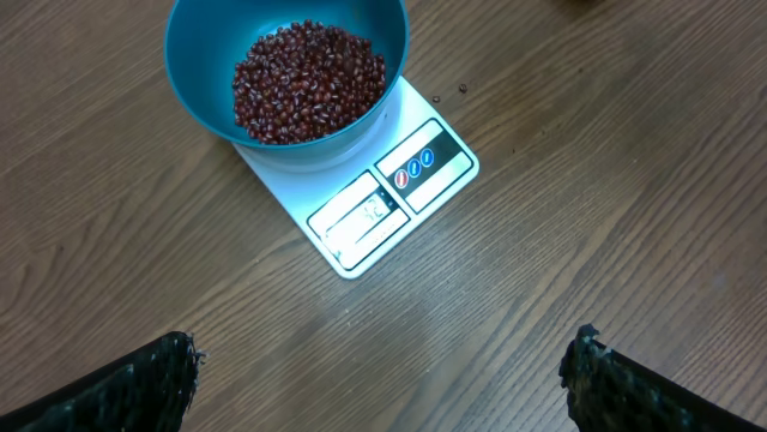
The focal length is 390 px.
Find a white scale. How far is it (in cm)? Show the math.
Location: (361, 193)
Endpoints: (291, 215), (427, 103)
Span in the image = √((427 − 291)² + (215 − 103)²) = 176 px
Actual span ≈ 15.2 cm
Depth = focal length × actual span / span in the image = 390 × 15.2 / 176 = 33.7 cm
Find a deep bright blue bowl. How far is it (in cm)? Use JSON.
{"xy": [213, 30], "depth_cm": 30.3}
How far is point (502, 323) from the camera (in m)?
0.320
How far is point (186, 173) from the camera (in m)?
0.357
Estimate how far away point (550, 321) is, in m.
0.320
